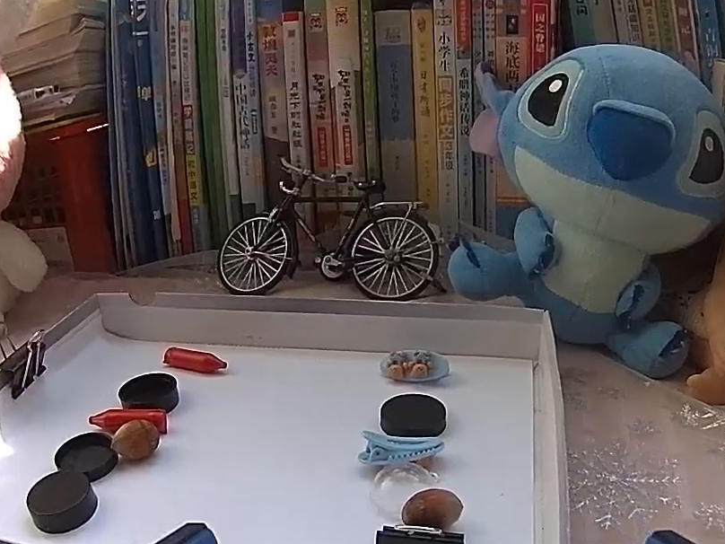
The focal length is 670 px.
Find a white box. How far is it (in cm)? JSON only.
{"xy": [257, 456], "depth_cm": 31.5}
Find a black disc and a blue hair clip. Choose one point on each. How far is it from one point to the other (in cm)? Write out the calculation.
Black disc: pixel (411, 416), depth ≈ 33.5 cm
Blue hair clip: pixel (381, 448), depth ≈ 30.4 cm
Offset in the image plane ≈ 1.8 cm
Depth offset = 33.5 - 30.4 = 3.1 cm
Straight-line distance = sqrt(offset in the image plane^2 + depth offset^2) = sqrt(1.8^2 + 3.1^2) = 3.6 cm
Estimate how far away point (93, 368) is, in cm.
38.3
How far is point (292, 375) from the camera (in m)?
0.379
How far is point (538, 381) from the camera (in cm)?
36.1
